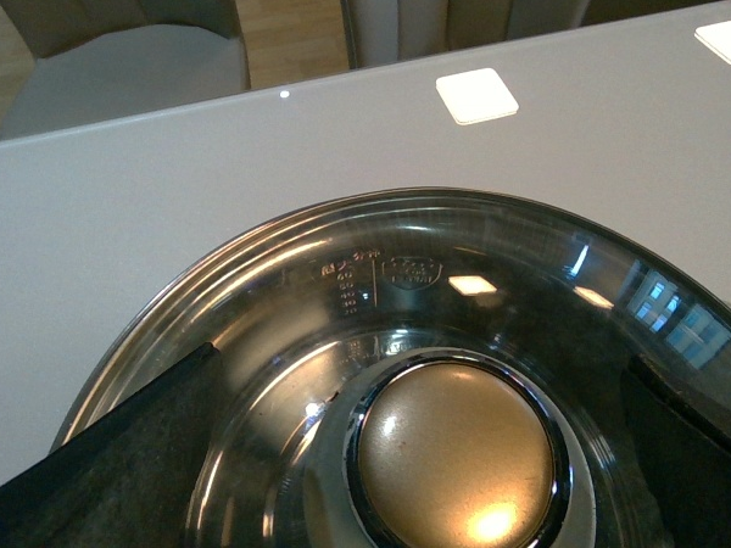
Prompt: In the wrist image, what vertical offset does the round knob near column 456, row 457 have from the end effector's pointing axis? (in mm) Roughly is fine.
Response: 9 mm down

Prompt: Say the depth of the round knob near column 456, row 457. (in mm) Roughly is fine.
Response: around 93 mm

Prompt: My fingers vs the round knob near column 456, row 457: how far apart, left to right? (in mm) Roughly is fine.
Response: 7 mm right

